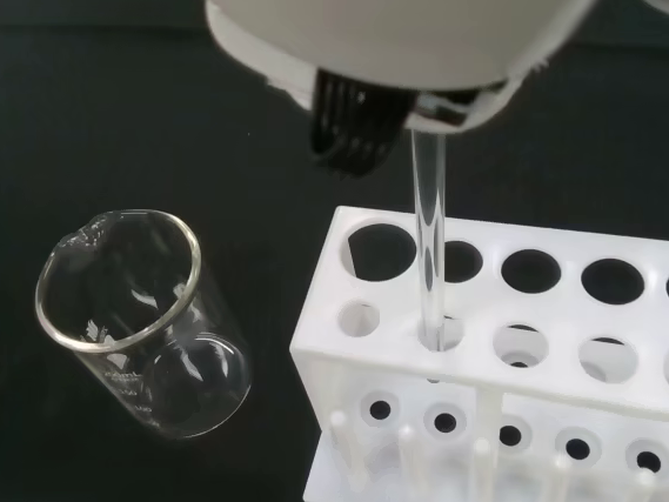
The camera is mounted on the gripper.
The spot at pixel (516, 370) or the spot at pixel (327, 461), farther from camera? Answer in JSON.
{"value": "spot at pixel (327, 461)"}
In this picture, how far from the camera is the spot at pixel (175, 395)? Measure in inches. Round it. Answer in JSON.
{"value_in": 12}
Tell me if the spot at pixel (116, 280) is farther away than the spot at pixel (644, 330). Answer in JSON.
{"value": true}
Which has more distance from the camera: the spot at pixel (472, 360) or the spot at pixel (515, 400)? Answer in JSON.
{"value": "spot at pixel (515, 400)"}
